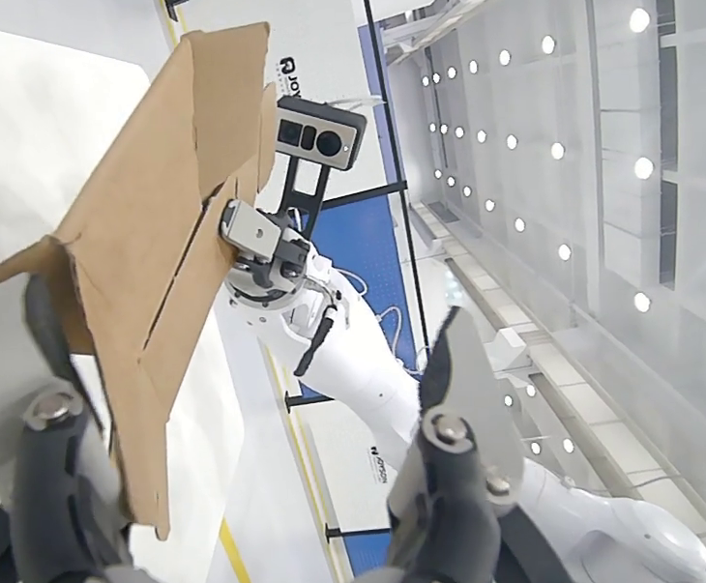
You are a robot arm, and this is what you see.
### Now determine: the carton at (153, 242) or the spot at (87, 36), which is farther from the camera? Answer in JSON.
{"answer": "spot at (87, 36)"}

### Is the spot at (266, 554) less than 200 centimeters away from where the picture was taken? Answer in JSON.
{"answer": false}

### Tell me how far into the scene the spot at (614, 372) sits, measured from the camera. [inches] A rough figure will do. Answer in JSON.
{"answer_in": 211}

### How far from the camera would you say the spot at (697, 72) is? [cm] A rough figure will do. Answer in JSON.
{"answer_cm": 395}

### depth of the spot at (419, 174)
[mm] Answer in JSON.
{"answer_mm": 6970}

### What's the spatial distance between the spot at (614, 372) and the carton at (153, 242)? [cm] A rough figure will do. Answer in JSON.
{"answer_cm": 597}

